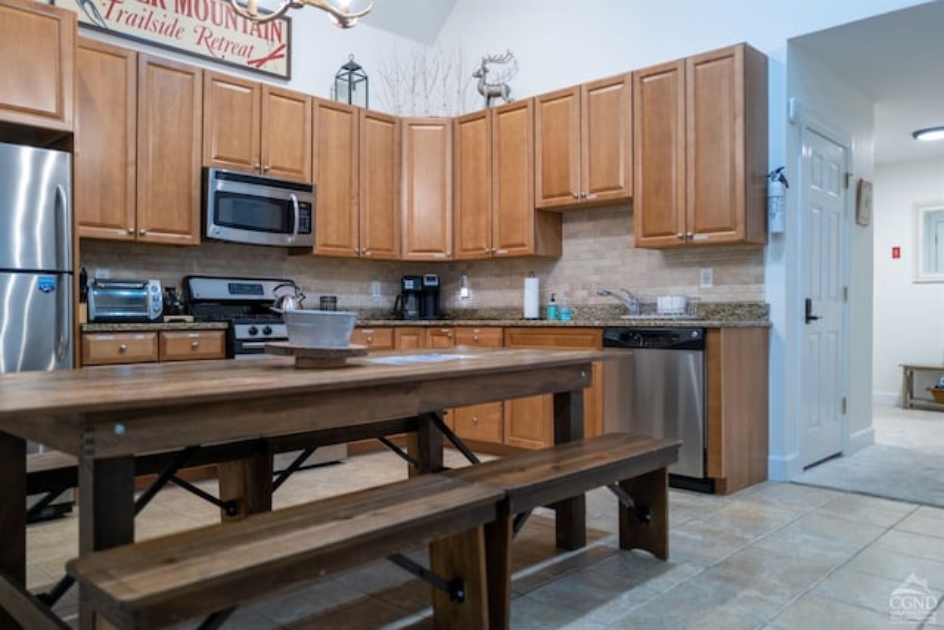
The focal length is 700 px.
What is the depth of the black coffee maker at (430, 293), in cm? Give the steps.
Edges: (430, 273), (430, 319)
Real span ≈ 37.2 cm
Span in the image = 319 - 273 = 46 px
Depth = focal length · real span / span in the image = 700 · 37.2 / 46 = 566.1 cm
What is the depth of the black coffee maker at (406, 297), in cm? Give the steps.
Edges: (408, 275), (407, 319)
Real span ≈ 35.7 cm
Span in the image = √((408 - 407)² + (319 - 275)²) = 44 px
Depth = focal length · real span / span in the image = 700 · 35.7 / 44 = 568.0 cm
